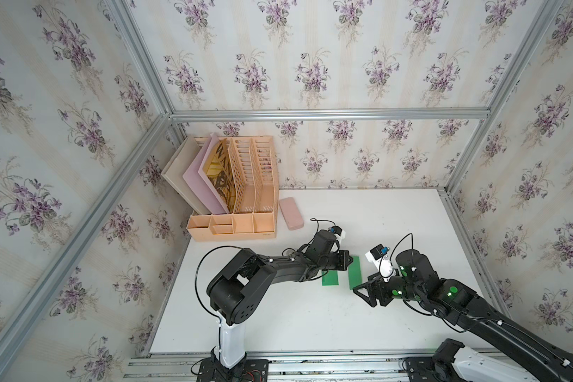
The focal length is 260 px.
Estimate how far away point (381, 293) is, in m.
0.650
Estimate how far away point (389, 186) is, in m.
1.268
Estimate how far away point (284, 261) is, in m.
0.619
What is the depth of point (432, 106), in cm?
98.1
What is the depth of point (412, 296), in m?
0.612
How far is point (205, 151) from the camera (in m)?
0.933
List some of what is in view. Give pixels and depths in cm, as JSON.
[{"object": "pink folder board", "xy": [195, 172], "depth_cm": 86.9}, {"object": "yellow black patterned book", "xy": [218, 168], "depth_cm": 100.0}]
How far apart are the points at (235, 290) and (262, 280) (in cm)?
5.8
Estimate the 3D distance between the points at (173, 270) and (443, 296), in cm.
95.4
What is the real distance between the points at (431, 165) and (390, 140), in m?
0.250
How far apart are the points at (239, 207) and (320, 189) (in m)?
0.389
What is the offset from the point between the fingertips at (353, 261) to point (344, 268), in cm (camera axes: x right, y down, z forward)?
-4.2, 0.3, -10.4
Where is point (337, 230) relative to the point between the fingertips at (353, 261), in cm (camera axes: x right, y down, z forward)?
-6.3, -11.4, -4.5
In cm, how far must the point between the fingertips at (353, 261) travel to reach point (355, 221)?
22.4
